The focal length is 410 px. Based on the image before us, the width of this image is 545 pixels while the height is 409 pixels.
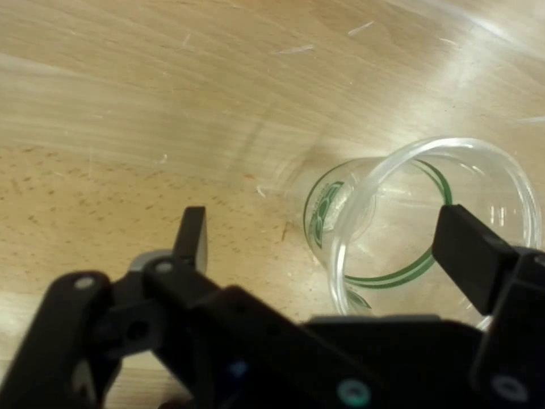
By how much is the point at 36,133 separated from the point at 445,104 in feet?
0.823

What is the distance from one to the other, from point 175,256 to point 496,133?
10.46 inches

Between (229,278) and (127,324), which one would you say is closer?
(127,324)

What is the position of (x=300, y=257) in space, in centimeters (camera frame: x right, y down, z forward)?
(1.8, 3.5, 27.6)

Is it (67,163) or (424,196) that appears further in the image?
(424,196)

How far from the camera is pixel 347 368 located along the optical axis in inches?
2.91

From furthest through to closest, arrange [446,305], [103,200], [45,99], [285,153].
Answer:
1. [446,305]
2. [285,153]
3. [103,200]
4. [45,99]

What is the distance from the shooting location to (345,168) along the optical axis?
26.9 centimetres

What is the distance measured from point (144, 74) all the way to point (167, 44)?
0.067 feet

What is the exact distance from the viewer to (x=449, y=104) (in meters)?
0.281

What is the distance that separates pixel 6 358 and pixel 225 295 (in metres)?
0.215

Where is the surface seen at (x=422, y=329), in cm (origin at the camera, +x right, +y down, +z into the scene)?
(3.3, 2.8, 9.3)

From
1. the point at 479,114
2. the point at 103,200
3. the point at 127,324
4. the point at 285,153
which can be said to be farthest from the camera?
the point at 479,114

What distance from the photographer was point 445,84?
0.277 metres

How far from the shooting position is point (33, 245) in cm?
22.7

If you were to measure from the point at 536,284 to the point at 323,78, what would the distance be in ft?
0.592

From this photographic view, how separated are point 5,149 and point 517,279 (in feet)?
0.763

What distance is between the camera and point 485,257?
0.444 ft

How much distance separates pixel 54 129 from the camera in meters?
0.217

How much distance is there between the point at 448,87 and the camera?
10.94 inches

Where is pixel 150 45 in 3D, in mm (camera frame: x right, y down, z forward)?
(-66, -86, 221)

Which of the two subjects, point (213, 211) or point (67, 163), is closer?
point (67, 163)

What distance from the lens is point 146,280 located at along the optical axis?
110mm
